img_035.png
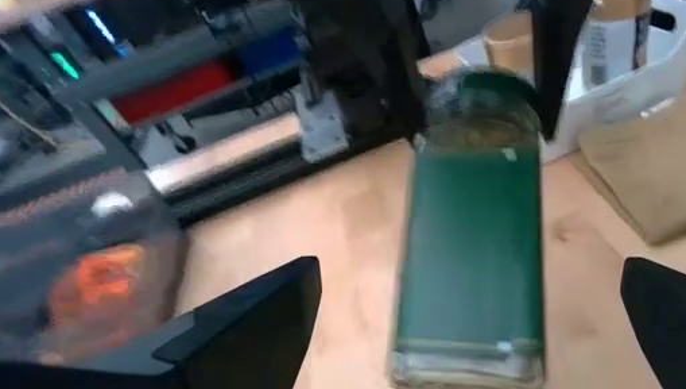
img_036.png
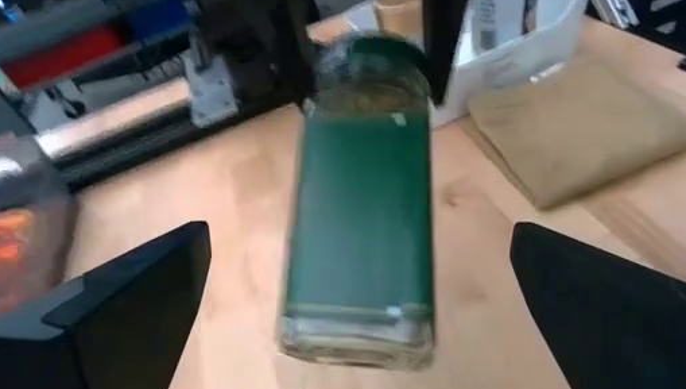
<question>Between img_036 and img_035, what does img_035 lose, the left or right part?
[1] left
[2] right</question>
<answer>2</answer>
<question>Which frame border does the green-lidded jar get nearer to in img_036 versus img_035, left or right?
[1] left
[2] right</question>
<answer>1</answer>
